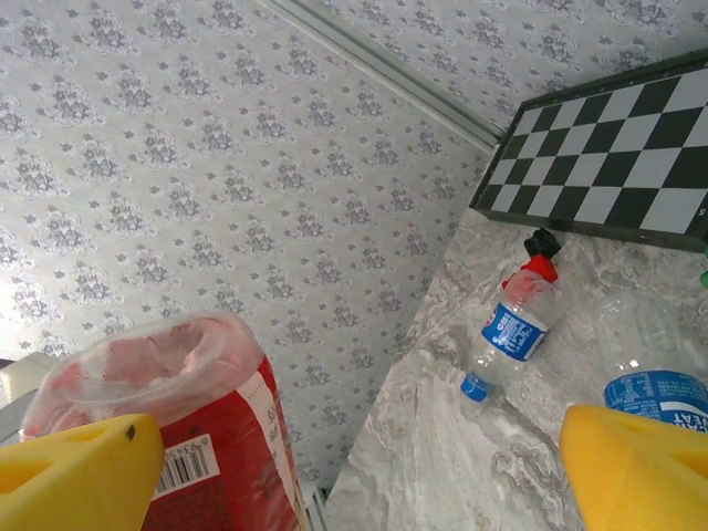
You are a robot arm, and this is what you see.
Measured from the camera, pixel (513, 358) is 45.8 cm away.
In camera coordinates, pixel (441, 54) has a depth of 64.9 cm.
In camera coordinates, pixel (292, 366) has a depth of 75.7 cm.
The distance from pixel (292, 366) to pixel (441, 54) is 56.1 cm.
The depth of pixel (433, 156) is 78.6 cm.
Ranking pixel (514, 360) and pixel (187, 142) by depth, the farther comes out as pixel (187, 142).
